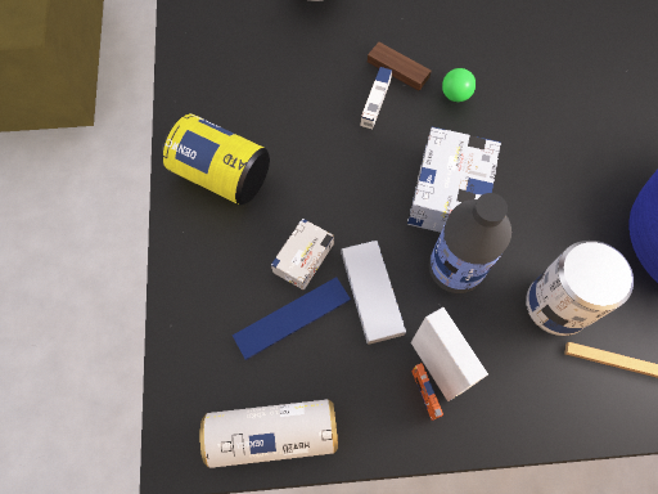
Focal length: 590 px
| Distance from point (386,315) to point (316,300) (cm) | 8 centimeters |
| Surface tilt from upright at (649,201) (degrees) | 2° |
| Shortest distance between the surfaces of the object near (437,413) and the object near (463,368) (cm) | 1 centimeter |
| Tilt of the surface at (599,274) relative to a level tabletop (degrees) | 0° |
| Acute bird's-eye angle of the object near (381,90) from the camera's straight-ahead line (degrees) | 18° |
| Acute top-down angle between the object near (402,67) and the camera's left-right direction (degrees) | 35° |
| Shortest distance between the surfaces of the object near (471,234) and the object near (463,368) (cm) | 6 centimeters |
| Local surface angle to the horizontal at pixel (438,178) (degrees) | 0° |
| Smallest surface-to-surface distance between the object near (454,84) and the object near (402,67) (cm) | 2 centimeters |
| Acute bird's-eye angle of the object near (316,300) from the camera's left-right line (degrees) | 31° |
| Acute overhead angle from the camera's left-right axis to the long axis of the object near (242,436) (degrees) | 6° |
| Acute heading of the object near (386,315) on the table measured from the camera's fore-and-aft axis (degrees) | 15° |
